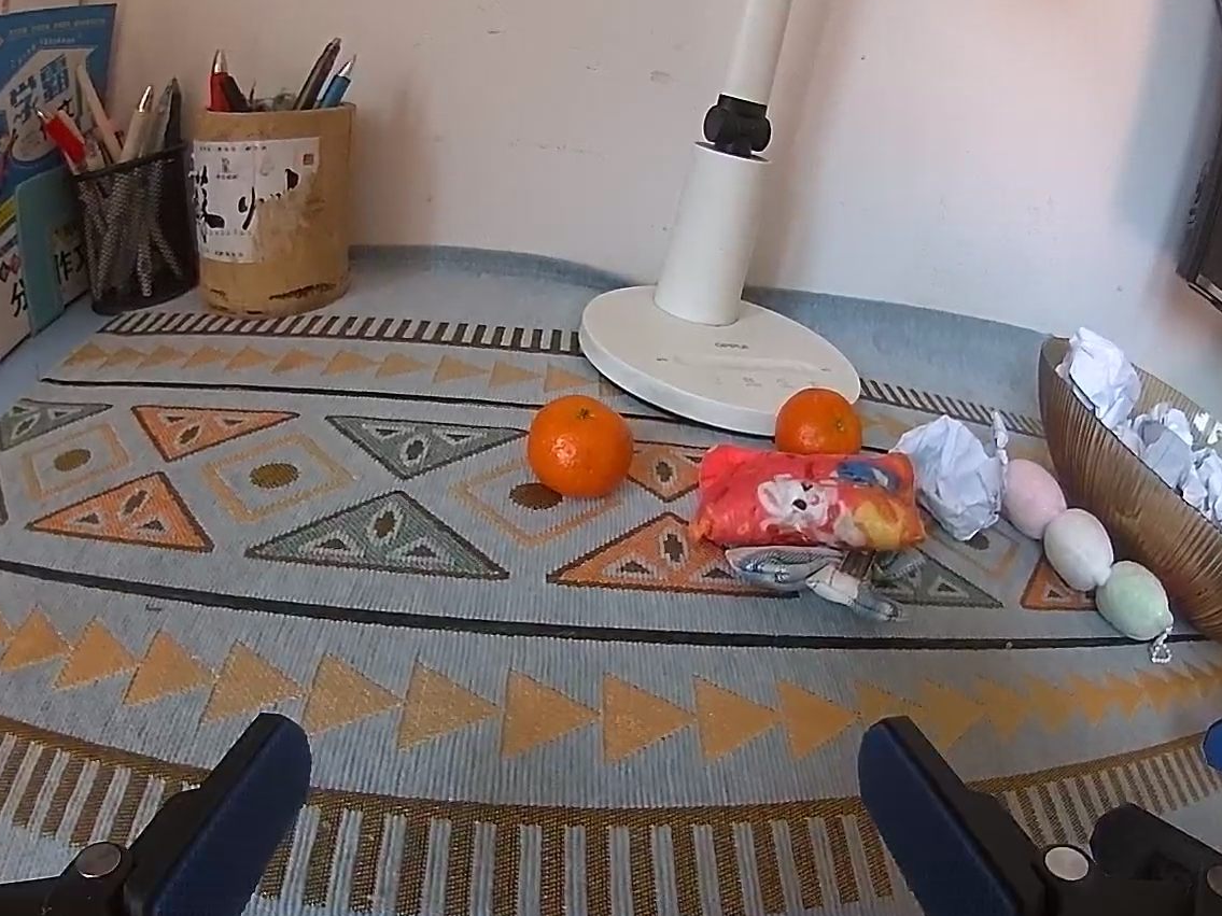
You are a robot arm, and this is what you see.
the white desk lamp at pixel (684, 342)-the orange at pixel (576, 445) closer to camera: orange
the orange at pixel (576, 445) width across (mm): 37
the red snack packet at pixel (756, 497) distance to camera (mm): 224
